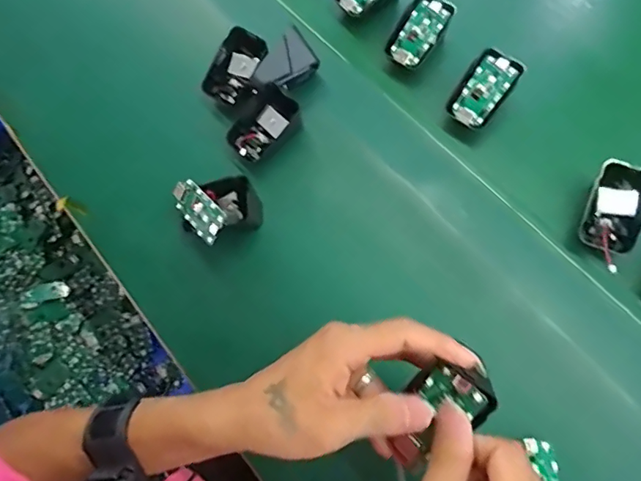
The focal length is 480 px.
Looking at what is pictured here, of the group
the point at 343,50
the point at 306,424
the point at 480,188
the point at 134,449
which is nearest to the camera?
the point at 306,424

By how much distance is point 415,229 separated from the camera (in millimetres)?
439

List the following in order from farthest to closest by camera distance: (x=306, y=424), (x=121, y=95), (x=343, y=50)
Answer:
(x=121, y=95) > (x=343, y=50) > (x=306, y=424)

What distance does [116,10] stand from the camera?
2.303ft

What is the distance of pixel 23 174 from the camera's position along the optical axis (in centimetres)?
85.6

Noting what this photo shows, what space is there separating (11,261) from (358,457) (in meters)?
0.684

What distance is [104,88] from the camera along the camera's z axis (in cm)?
75.9

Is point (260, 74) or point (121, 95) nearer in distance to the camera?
point (260, 74)

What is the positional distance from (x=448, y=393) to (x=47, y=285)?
0.748 meters

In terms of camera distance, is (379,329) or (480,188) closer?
(379,329)

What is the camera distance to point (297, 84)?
46.7 centimetres

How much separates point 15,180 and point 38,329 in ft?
0.904

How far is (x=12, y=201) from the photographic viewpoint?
33.22 inches

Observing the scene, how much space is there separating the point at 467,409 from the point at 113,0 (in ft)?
2.358

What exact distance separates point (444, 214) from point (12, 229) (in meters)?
0.762

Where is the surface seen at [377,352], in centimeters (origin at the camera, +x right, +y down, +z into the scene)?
(3.3, 6.3, 27.6)

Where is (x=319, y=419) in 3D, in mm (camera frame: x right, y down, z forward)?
(-1, 98, 270)

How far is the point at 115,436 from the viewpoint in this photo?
12.33 inches

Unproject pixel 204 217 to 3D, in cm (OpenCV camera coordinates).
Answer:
(-9.7, -2.0, 40.6)

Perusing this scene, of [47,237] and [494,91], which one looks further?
[47,237]

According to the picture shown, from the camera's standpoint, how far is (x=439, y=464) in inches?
10.44

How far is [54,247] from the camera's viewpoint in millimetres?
838

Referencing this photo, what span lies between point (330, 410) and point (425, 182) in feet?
0.780
